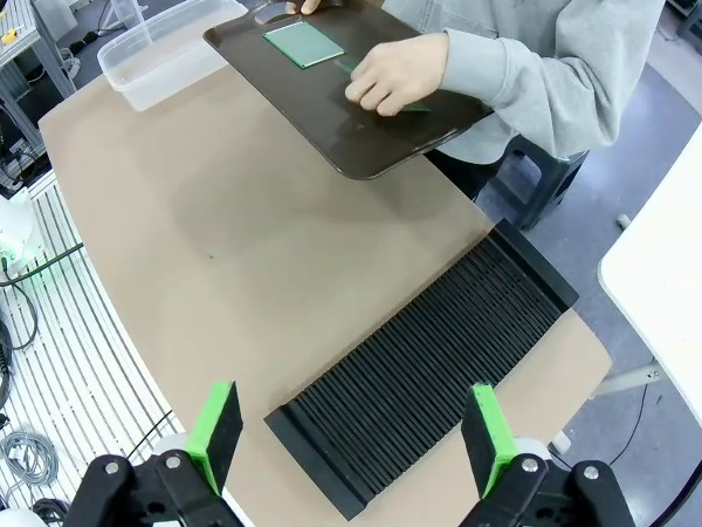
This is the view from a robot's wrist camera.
Input: Is pixel x=652, y=197 further away from the camera than pixel x=524, y=314?
Output: yes
Input: Relative to the camera, is pixel x=52, y=353 farther off than pixel x=614, y=28?
Output: yes
Input: Please determine whether pixel x=239, y=88 is closer to the camera than pixel x=490, y=333.
Output: no
Input: How much distance separates the camera from pixel x=385, y=161?
Output: about 479 millimetres
Input: how far between pixel x=652, y=197 and pixel x=524, y=314
Output: about 473 millimetres
